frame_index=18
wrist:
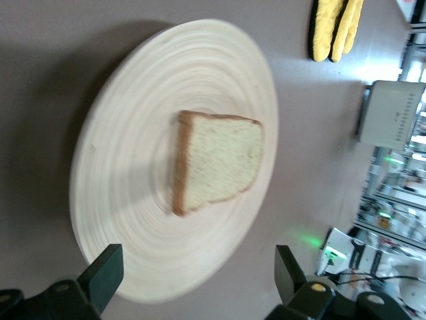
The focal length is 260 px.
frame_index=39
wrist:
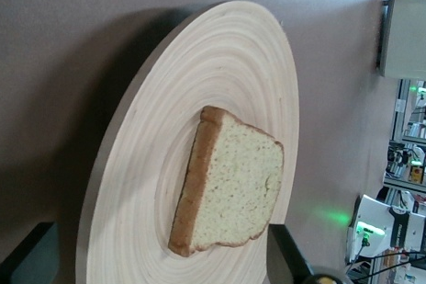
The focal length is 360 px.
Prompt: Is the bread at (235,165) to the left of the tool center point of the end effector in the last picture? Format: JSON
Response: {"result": false}

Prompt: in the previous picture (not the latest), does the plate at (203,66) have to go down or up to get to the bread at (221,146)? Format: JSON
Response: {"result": "down"}

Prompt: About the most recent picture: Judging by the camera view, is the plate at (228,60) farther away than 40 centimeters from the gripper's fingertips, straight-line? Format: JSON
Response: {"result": false}

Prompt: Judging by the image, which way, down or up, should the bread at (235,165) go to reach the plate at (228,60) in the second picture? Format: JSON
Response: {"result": "up"}

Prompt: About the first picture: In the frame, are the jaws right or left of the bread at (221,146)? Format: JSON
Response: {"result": "left"}

